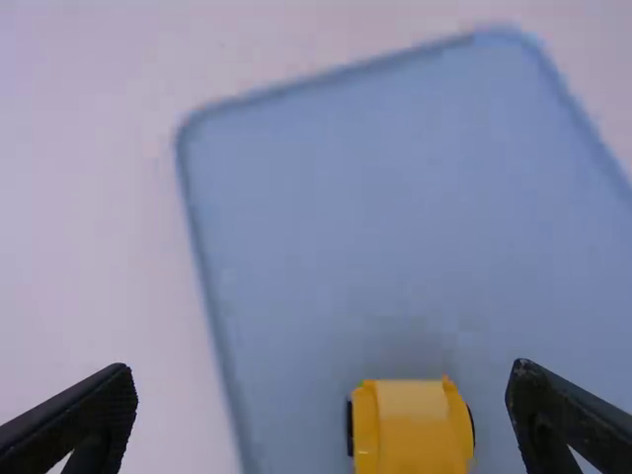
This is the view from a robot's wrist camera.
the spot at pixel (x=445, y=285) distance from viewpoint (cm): 23
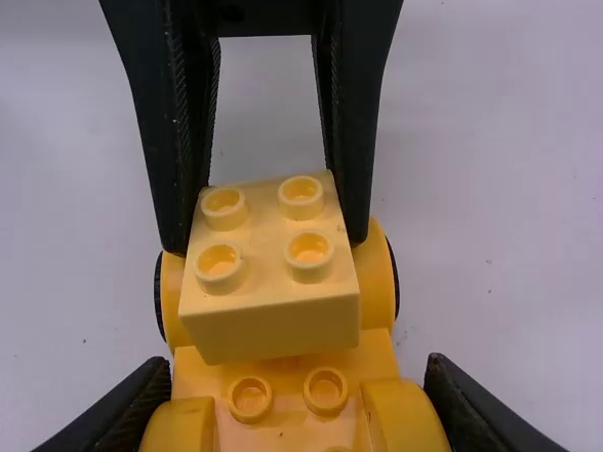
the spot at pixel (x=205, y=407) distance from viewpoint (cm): 8
